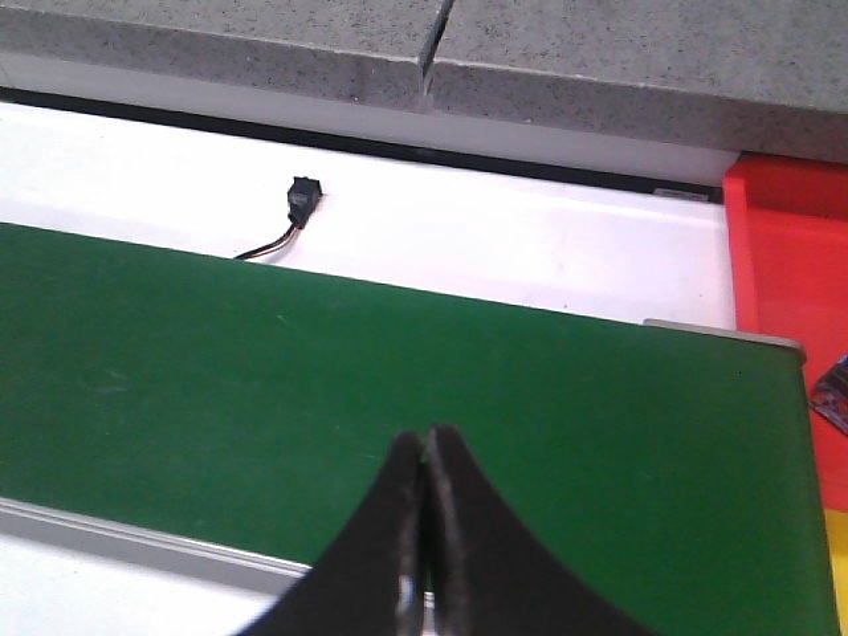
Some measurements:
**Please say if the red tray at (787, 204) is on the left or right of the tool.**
Right.

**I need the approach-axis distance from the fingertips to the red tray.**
Approx. 36.6 centimeters.

